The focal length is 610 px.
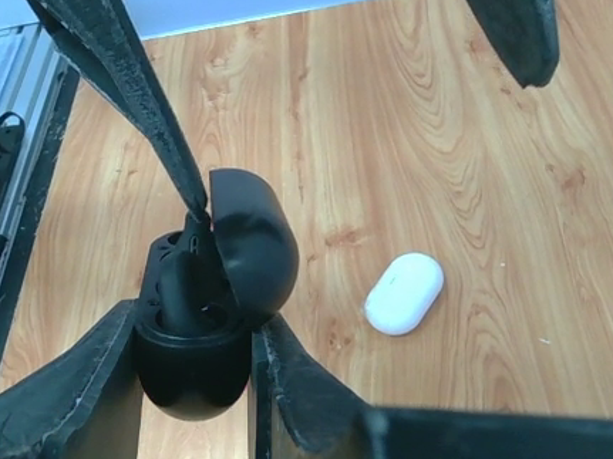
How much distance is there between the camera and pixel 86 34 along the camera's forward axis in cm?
12.3

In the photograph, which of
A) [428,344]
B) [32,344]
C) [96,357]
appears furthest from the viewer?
[32,344]

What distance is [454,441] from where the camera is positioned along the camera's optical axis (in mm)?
34

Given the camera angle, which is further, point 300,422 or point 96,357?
point 96,357

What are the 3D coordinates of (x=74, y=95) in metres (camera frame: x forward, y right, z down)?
(0.681, -0.269, -0.156)

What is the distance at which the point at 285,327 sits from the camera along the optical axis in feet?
0.395

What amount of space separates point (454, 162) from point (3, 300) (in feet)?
1.343

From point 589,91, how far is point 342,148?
0.701 ft

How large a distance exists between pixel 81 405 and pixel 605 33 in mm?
642

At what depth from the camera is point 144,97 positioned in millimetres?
128

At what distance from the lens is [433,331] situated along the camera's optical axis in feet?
1.460

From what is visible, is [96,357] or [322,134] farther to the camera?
[322,134]

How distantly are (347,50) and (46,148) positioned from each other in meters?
0.336

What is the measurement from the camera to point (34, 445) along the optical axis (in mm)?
60

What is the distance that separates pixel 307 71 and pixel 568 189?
0.893 ft

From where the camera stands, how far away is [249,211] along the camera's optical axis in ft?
0.417

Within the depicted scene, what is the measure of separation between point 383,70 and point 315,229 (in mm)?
202

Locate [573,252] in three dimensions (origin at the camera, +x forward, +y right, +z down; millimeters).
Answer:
(472, 190, 17)

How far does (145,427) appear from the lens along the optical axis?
1.385ft

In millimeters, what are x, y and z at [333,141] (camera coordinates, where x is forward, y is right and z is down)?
(571, 23, -80)

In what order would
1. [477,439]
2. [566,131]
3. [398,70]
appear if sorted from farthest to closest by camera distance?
[398,70] → [566,131] → [477,439]

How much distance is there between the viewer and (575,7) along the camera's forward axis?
2.094 ft

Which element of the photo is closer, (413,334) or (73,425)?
(73,425)
